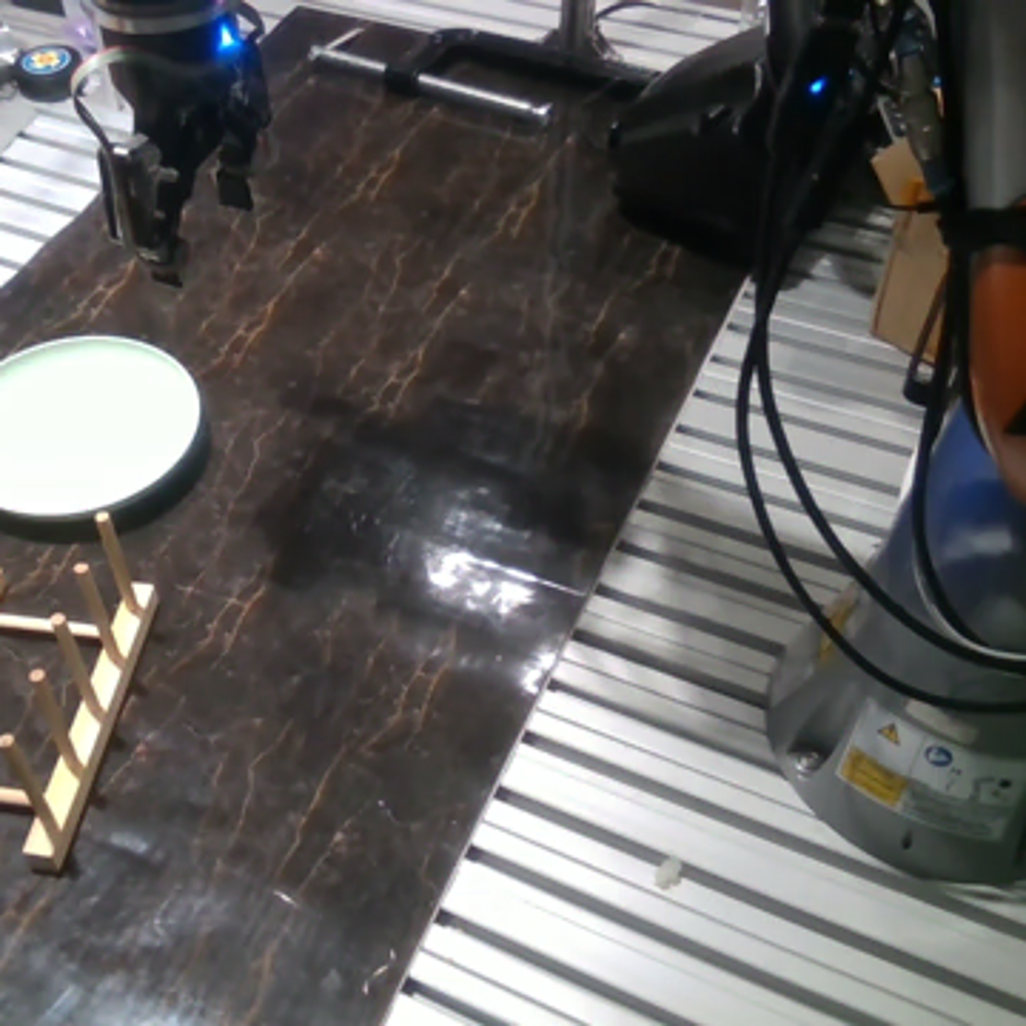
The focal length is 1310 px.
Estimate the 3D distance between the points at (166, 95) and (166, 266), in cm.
10.8
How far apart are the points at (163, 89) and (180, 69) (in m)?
0.015
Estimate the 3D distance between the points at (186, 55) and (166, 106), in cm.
3.2
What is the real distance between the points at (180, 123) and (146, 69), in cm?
4.4
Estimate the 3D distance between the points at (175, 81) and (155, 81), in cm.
1.1
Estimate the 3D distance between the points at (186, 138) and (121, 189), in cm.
5.1
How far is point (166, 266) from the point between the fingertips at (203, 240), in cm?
5.3
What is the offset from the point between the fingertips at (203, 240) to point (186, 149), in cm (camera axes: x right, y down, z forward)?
0.1, -3.5, -8.2
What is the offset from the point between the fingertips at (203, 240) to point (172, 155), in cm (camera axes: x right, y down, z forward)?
-0.7, -3.1, -8.4
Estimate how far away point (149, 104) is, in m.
0.719
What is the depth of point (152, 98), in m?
0.715
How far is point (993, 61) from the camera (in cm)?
47.5
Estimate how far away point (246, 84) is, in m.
0.802
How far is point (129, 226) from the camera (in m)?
0.749
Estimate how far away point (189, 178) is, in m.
0.757
